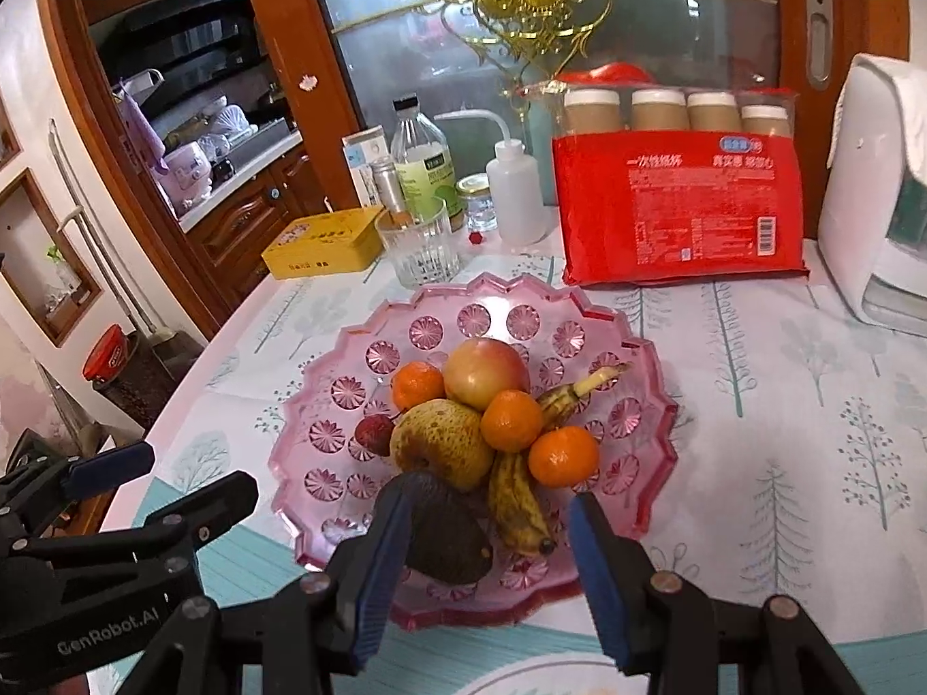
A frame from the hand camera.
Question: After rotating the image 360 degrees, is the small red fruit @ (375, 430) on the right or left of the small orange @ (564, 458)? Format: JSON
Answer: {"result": "left"}

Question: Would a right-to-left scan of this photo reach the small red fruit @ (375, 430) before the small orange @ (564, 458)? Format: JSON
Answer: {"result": "no"}

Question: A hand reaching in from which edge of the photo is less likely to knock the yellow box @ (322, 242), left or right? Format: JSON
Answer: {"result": "right"}

